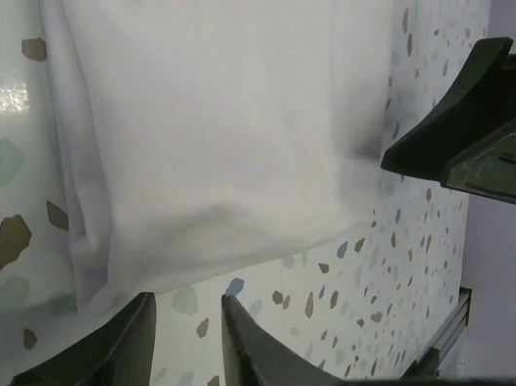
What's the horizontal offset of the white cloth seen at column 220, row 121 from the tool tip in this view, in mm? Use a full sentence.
Laterally, the white cloth seen at column 220, row 121 lies away from the gripper tips by 14 millimeters right.

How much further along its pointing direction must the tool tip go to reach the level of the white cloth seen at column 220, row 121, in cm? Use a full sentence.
The along-axis distance from the fingertips to the white cloth seen at column 220, row 121 works out to 7.0 centimeters.

